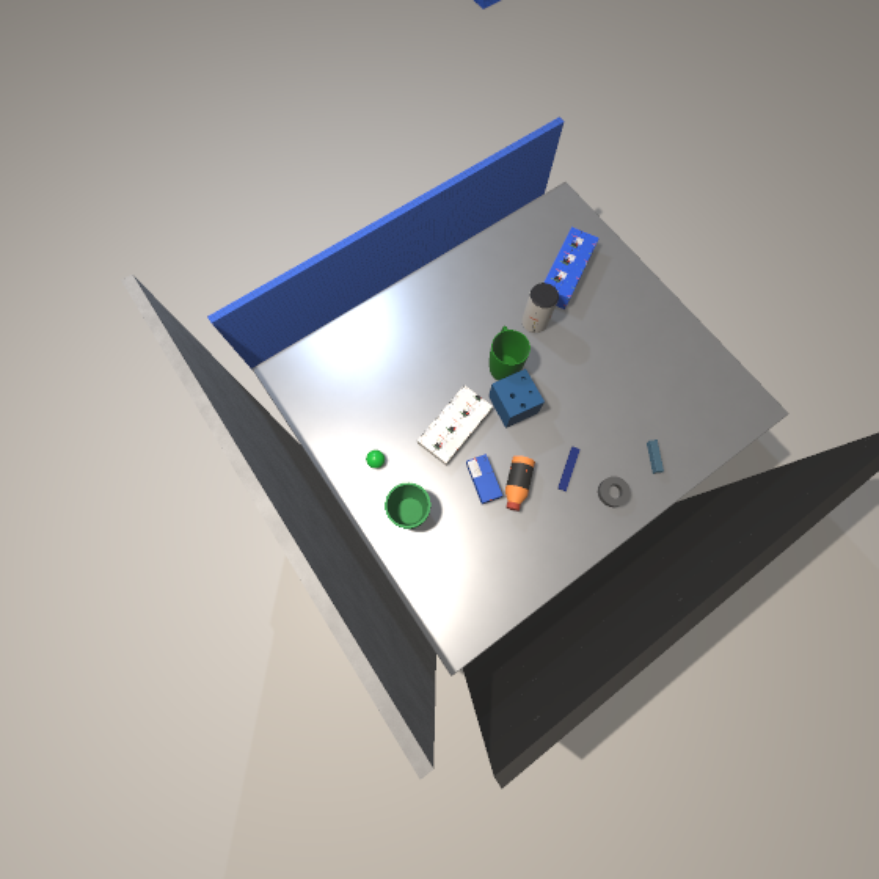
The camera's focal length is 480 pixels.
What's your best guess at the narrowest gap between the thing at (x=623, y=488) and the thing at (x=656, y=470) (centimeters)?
Approx. 7.2 cm.

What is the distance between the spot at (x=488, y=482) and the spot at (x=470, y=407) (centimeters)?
Approx. 18.3 cm.

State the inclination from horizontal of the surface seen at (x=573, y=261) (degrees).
Approx. 0°.

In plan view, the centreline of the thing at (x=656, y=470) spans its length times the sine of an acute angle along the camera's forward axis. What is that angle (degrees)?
Approx. 86°.

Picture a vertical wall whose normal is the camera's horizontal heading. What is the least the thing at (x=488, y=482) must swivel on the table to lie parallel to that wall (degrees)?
Approx. 70°.

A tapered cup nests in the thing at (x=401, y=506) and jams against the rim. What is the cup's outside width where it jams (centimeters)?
Approx. 8.5 cm.

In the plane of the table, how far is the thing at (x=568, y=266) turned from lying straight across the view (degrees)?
Approx. 63°.

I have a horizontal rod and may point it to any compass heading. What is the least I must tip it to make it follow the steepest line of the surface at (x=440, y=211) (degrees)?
Approx. 90°.

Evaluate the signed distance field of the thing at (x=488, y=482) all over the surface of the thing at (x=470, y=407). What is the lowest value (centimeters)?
Approx. 3.2 cm.

